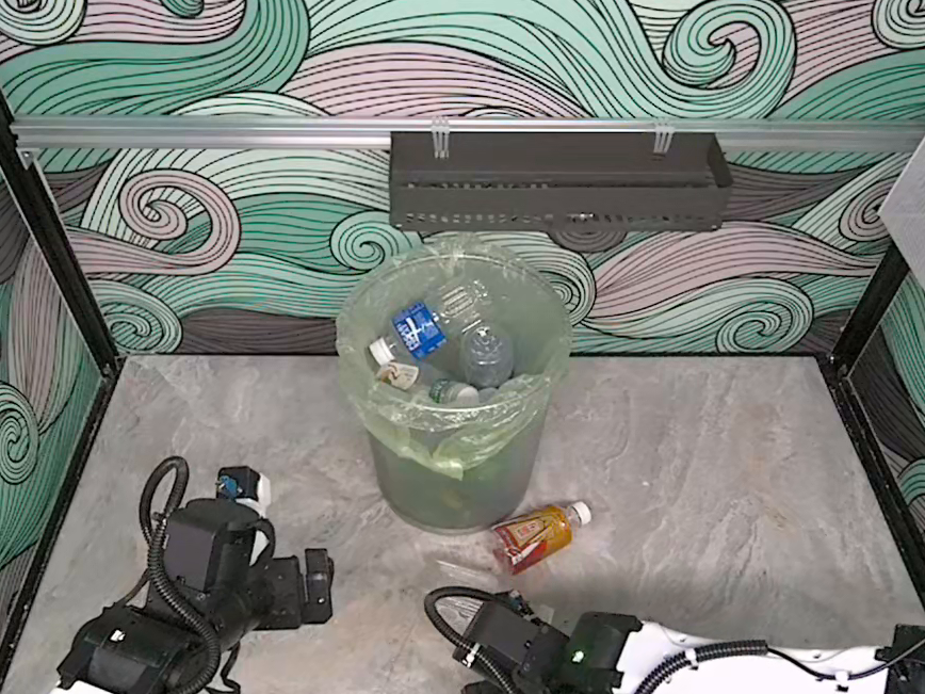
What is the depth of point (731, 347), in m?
1.273
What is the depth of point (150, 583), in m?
0.572
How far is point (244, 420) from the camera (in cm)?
115.6
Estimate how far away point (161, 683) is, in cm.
51.3
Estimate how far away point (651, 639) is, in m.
0.575
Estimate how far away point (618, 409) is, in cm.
117.0
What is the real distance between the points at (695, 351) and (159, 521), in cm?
95.6
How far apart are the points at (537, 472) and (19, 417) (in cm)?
70.4
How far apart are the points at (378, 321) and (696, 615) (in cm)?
53.4
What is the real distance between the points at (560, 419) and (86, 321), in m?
0.737
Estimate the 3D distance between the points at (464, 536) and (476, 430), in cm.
24.0
